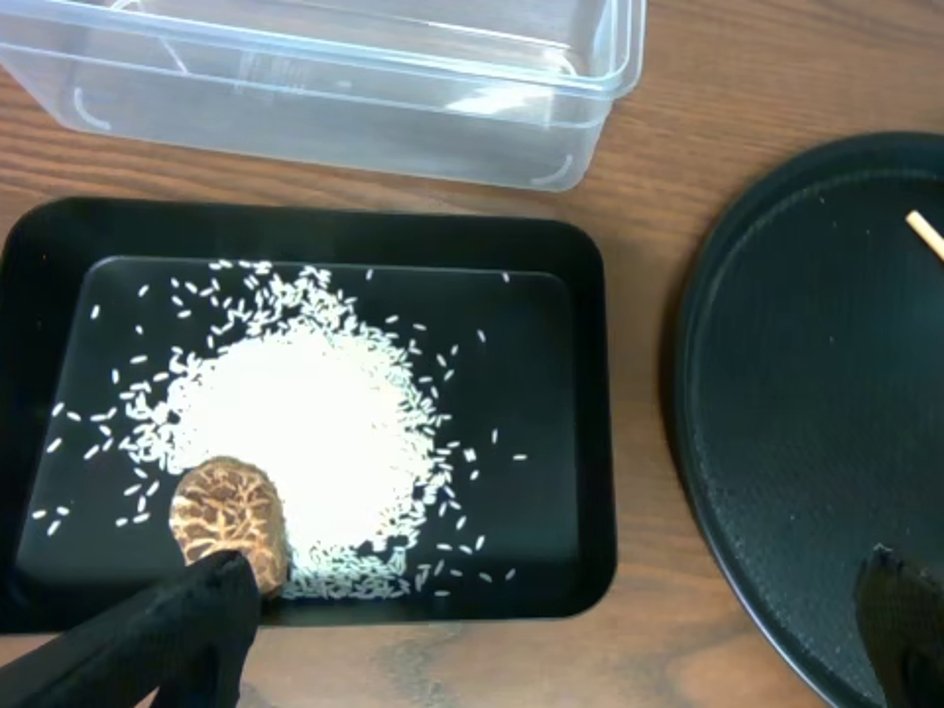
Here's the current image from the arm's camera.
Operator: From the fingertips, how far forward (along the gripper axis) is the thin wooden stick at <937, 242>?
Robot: About 12.2 inches
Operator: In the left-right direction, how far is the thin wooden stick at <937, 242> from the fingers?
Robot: 9.1 inches to the right
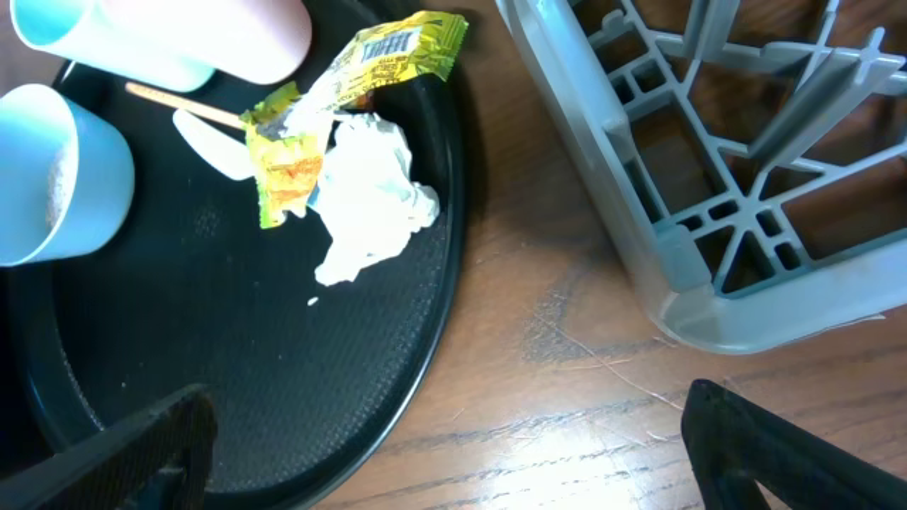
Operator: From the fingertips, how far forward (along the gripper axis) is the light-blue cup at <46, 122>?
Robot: About 9.4 inches
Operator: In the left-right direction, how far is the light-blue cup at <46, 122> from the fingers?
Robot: 10.7 inches to the left
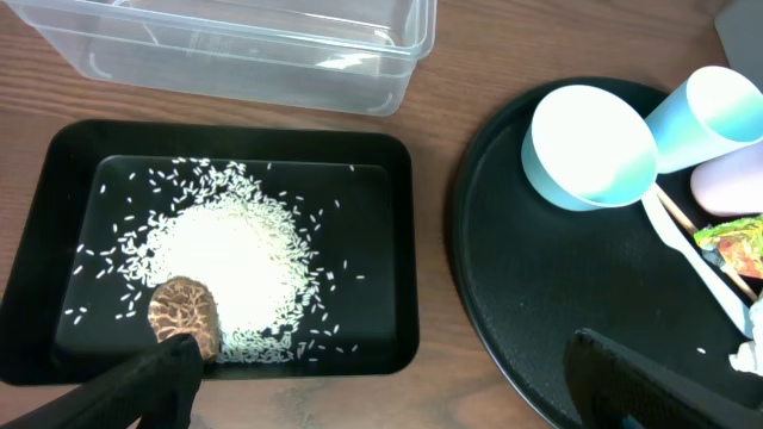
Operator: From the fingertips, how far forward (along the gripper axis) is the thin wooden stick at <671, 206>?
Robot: About 10.6 inches
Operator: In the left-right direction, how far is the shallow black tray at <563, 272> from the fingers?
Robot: 6.2 inches to the right
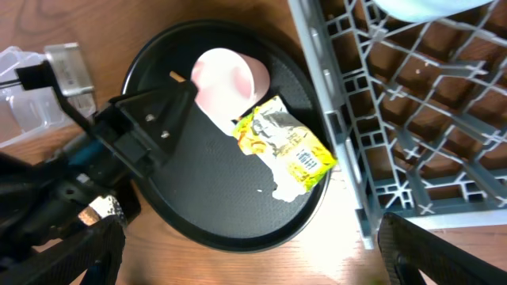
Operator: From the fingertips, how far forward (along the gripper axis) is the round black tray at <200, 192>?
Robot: About 11.5 inches
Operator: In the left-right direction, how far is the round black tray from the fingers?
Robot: 3.5 inches to the left
